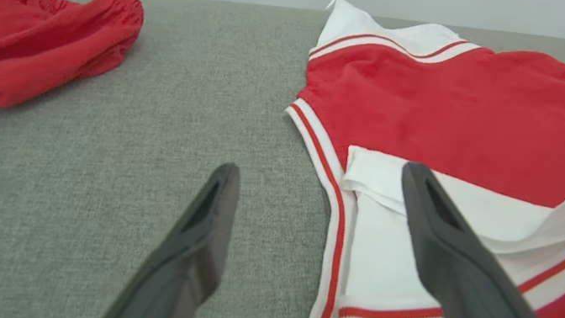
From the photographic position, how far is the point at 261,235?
0.608 ft

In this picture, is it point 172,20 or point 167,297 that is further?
point 172,20

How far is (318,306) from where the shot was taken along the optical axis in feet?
0.539

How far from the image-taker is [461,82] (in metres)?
0.279

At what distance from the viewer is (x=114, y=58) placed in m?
0.269

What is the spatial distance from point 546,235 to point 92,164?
0.692 feet

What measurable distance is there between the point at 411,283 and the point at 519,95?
19.2 cm

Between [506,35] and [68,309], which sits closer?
[68,309]

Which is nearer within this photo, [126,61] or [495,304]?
[495,304]

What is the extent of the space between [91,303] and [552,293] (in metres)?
0.185

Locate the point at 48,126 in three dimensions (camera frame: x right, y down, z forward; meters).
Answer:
(-0.124, -0.018, 0.224)

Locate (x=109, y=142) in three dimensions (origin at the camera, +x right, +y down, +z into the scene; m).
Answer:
(-0.089, -0.009, 0.218)

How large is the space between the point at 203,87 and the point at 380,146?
118 mm

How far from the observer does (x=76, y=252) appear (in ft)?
0.573

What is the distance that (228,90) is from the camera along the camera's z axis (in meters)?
0.260

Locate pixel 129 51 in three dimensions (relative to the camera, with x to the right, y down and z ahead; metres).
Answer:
(-0.108, -0.076, 0.292)

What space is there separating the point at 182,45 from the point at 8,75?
118mm

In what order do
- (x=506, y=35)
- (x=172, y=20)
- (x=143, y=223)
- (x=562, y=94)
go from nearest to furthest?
(x=143, y=223), (x=562, y=94), (x=172, y=20), (x=506, y=35)

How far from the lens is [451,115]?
0.831ft

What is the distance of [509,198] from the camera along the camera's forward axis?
194 mm

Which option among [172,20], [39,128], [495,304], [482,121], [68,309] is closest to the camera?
[495,304]

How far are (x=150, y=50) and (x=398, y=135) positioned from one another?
7.22 inches

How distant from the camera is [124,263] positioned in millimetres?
173
